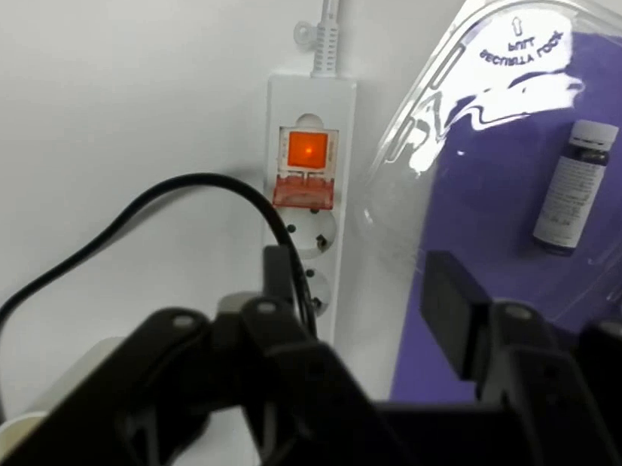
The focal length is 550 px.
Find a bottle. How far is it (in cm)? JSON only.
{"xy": [579, 172], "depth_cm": 31.7}
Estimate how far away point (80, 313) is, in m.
0.41
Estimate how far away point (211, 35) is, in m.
0.33
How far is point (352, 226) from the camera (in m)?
0.36
